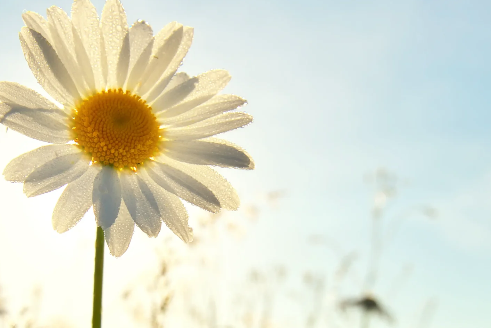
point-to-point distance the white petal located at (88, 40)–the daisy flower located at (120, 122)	0.017 meters
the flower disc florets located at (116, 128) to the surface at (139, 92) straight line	0.009 meters
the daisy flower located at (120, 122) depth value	0.151 meters
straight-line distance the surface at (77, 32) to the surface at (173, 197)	0.035 meters
